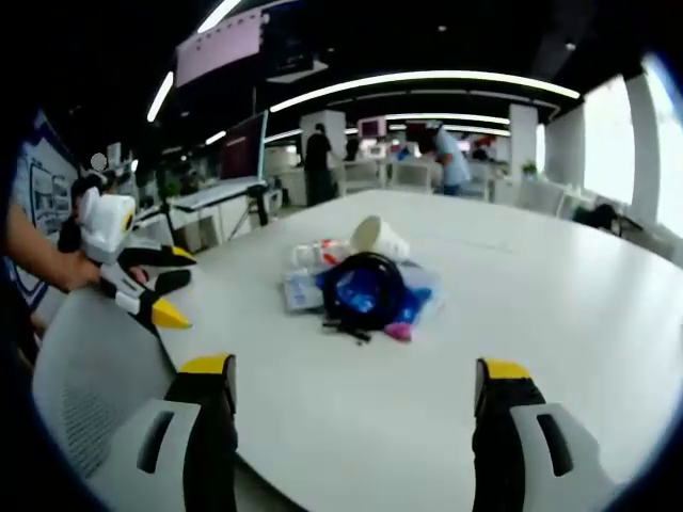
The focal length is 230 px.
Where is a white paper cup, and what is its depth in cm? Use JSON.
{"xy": [374, 237], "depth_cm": 33.0}
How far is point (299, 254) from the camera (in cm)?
35.5
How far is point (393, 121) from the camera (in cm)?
490.1
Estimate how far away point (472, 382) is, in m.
0.181
